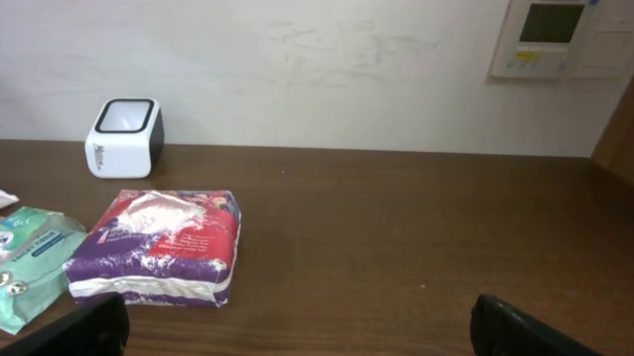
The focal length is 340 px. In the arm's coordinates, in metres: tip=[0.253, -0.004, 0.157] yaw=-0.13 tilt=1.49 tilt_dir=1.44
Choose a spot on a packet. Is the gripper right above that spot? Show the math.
Packet: pixel (13, 292)
Spot straight below the gripper: below the image
Gap right in the image ≈ -0.221 m
Gap up in the image ≈ 0.124 m
Image right, in the arm's axes = (cos(yaw), sin(yaw)) = (cos(-0.13), sin(-0.13)) = (0.992, -0.130)
Image up, in the arm's axes = (-sin(yaw), cos(yaw)) = (0.130, 0.992)
Move = gap right · image right + gap up · image up = -0.221 · (0.992, -0.130) + 0.124 · (0.130, 0.992) = (-0.203, 0.152) m
Goal = tip + move = (0.253, -0.004) + (-0.203, 0.152) = (0.050, 0.148) m
Length of the move = √((-0.203)² + 0.152²) = 0.254 m
Lined up (within 0.02 m)? 0.254 ≥ 0.02, so no
